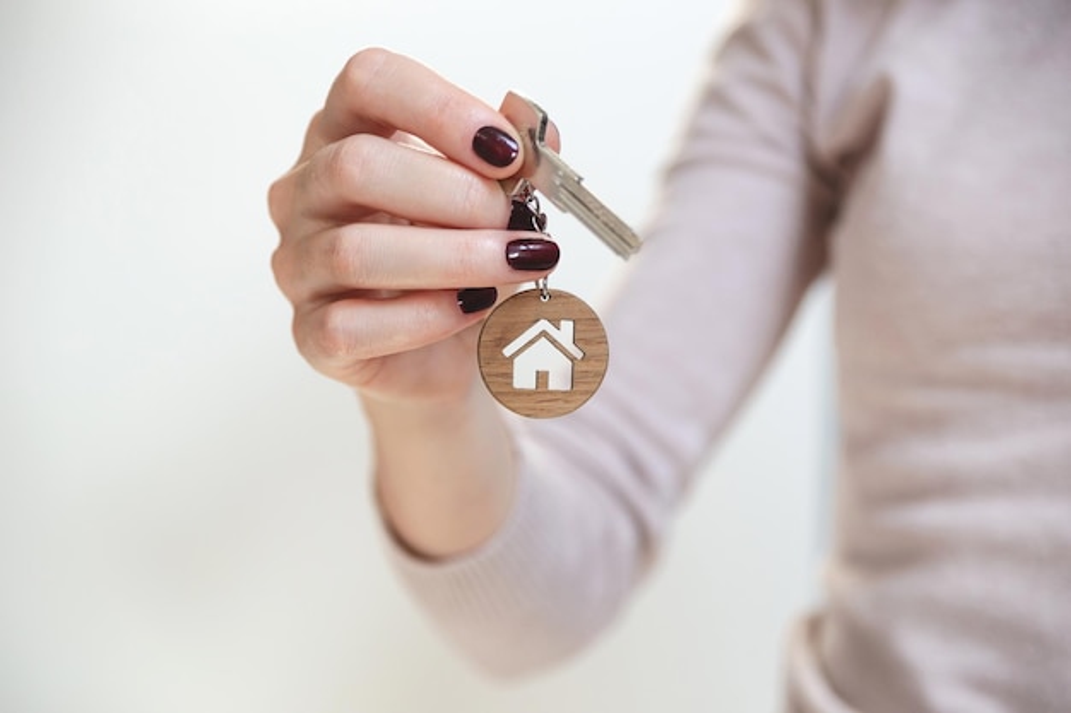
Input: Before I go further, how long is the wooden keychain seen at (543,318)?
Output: about 0.092 m
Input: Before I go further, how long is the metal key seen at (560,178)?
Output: about 0.057 m
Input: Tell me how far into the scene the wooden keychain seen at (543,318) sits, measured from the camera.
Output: about 0.452 m
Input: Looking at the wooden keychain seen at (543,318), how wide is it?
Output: about 0.043 m
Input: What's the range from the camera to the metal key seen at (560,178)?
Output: about 0.421 m
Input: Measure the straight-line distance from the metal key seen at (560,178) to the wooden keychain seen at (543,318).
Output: about 0.050 m
